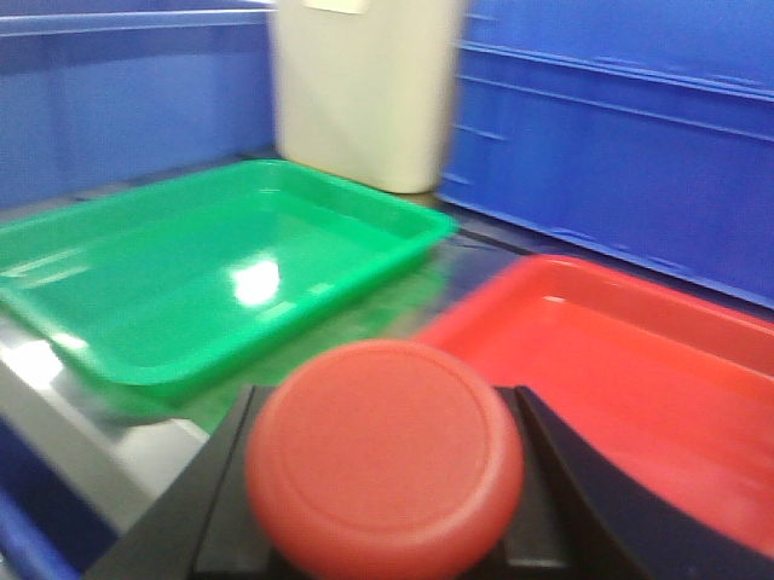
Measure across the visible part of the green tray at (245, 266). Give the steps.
True size ≈ 33.0 cm
Edges: (29, 323), (442, 215)
Size in pixels = √((442 − 29)² + (323 − 215)²) = 427 px
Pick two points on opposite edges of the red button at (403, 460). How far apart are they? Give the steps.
True size ≈ 3.7 cm
Edges: (247, 460), (521, 460)
Size in pixels = 521 − 247 = 274 px
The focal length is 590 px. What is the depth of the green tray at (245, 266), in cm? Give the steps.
Depth = focal length × true size ÷ size in pixels = 590 × 33.0 ÷ 427 = 45.6 cm
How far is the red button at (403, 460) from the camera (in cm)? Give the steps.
Depth = focal length × true size ÷ size in pixels = 590 × 3.7 ÷ 274 = 8.0 cm
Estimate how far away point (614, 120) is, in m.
0.511
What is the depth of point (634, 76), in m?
0.484
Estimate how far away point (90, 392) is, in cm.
34.0
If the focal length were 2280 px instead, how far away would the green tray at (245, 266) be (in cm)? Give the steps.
Depth = focal length × true size ÷ size in pixels = 2280 × 33.0 ÷ 427 = 176.2 cm
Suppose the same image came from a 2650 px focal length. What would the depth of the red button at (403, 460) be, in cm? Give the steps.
Depth = focal length × true size ÷ size in pixels = 2650 × 3.7 ÷ 274 = 35.8 cm
